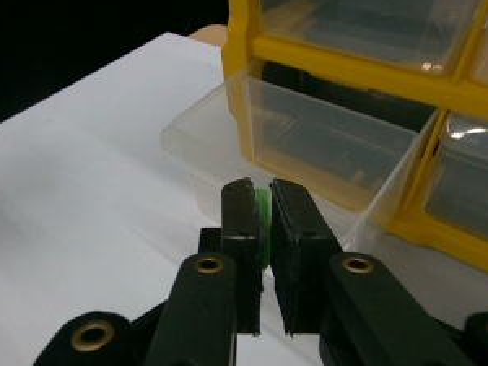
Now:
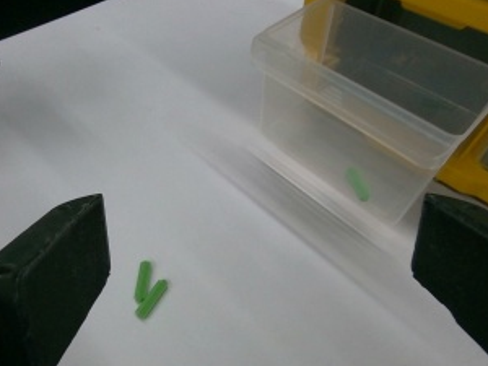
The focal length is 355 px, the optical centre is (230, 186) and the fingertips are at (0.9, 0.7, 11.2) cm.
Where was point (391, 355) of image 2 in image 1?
out of view
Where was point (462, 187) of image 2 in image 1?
[413, 239]
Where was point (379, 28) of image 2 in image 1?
[291, 99]
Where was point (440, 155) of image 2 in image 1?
[346, 236]
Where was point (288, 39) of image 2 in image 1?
[201, 125]
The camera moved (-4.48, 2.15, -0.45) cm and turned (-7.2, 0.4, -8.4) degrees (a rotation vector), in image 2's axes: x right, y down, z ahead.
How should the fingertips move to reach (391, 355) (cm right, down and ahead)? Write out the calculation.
Match in image 1: out of view, so can't triangulate
Estimated depth ≈ 19.2 cm
Right of the camera = (x − centre x) × depth / focal length = (391 − 230) × 19.2 / 355 = 8.7 cm
Down from the camera = (y − centre y) × depth / focal length = (355 − 186) × 19.2 / 355 = 9.1 cm
Offset = (right, down, depth) − fingertips = (8.7, 9.1, 19.2) − (0.9, 0.7, 11.2) = (7.8, 8.4, 8.0) cm
Between the fingers? no
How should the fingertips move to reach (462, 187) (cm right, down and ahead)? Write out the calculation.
Match in image 1: (413, 239)
Lens distortion: small
With the camera's turn undone = (413, 239) rotated by (7.2, -0.4, 8.4) degrees = (401, 219)
Shift in x = 401 − 462 = -61 px
Pixels from centre = 401 − 230 = 171 px
Depth = (focal length × move right − pixels from centre × move ahead) / shift = (355 × (-4.48) − 171 × (-0.45)) / (-61) = (-1590.4 − (-76.95)) / (-61) = -1513.45 / (-61) = 24.8 cm
Right of the camera ≈ 16.4 cm
Down from the camera ≈ 0.1 cm
Offset = (right, down, depth) − fingertips = (16.4, 0.1, 24.8) − (0.9, 0.7, 11.2) = (15.5, -0.6, 13.6) cm
Between the fingers? no
